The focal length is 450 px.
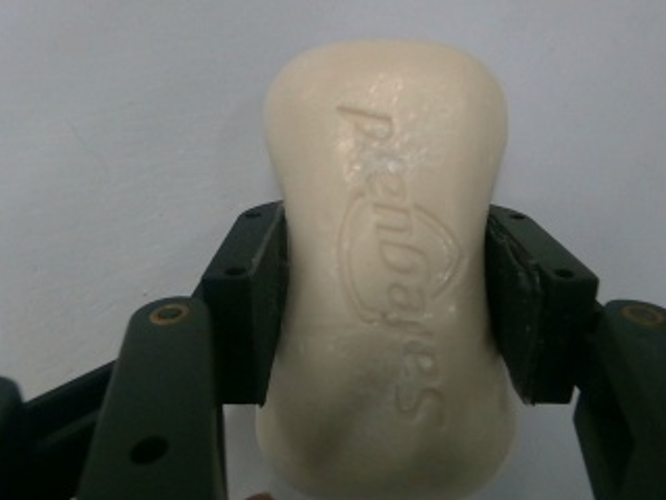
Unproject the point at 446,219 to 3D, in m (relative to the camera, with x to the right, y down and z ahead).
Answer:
(0.021, -0.006, 0.084)

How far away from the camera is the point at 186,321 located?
2.80 inches

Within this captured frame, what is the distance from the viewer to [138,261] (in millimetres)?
113

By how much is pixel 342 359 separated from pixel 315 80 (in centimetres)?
5.4

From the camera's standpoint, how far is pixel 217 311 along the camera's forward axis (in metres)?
0.076

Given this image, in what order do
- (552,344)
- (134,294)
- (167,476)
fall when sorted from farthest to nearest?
(134,294) > (552,344) > (167,476)

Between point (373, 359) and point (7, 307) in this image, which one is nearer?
point (373, 359)

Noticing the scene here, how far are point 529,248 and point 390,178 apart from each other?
0.028 meters

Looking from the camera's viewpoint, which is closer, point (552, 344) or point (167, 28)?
point (552, 344)

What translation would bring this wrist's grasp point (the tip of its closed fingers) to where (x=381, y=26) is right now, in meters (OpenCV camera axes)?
(0.004, -0.054, 0.010)

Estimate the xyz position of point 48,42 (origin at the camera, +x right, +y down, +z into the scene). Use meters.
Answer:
(-0.073, -0.053, 0.119)

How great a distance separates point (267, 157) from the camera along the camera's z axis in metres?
0.115

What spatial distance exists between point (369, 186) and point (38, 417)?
63mm

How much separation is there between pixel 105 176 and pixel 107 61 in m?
0.030

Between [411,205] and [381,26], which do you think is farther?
[381,26]

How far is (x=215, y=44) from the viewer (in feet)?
0.387

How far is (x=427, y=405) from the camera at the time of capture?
3.15 inches

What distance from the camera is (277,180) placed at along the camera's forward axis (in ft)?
0.311

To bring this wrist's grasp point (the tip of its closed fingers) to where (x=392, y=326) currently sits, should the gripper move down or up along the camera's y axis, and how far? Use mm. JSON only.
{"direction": "down", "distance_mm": 18}

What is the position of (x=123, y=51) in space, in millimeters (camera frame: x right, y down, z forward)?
(-54, -51, 118)

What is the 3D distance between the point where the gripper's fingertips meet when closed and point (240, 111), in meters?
0.046

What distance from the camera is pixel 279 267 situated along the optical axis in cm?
9.1

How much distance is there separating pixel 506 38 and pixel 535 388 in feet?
0.294

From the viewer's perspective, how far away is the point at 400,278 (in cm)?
8.2

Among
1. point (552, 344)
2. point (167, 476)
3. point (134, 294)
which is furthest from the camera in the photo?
point (134, 294)

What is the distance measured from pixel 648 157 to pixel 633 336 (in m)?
0.071

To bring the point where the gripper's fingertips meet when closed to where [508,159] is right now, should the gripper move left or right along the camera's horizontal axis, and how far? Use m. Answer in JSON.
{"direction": "right", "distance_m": 0.036}
